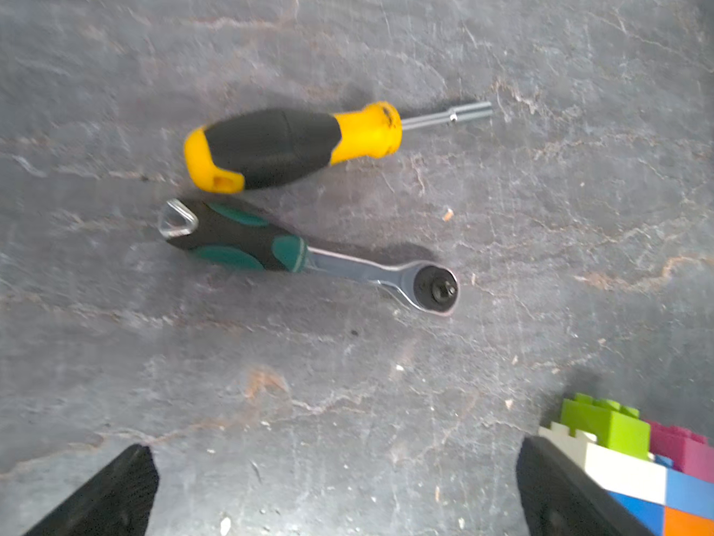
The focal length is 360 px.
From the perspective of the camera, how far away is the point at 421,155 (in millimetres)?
224

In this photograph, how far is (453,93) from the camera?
24.0 centimetres

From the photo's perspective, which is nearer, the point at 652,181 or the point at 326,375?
the point at 326,375

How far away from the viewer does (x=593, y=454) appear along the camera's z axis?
0.213m

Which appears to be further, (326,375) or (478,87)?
(478,87)

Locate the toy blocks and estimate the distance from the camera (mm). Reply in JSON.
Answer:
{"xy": [640, 476], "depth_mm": 221}

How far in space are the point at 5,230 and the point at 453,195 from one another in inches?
8.87

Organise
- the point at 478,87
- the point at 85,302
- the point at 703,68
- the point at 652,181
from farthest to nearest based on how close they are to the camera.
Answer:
the point at 703,68
the point at 652,181
the point at 478,87
the point at 85,302

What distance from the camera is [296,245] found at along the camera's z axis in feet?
0.564

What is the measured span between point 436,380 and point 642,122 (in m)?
0.275

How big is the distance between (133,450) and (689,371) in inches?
14.71

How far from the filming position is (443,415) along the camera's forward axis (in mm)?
209

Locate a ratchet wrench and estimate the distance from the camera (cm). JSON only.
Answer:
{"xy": [314, 257], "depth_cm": 18.1}

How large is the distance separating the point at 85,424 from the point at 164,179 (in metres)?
0.105

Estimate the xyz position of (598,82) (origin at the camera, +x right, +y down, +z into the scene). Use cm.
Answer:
(18.9, -13.6, 29.7)

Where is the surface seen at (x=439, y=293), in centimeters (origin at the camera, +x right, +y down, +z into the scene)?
(4.4, 1.3, 20.1)

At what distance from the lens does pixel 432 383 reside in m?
0.209

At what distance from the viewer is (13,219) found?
0.141 metres

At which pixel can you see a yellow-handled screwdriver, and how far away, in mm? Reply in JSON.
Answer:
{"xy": [291, 147], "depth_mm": 161}

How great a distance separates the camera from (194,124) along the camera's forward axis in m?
0.174
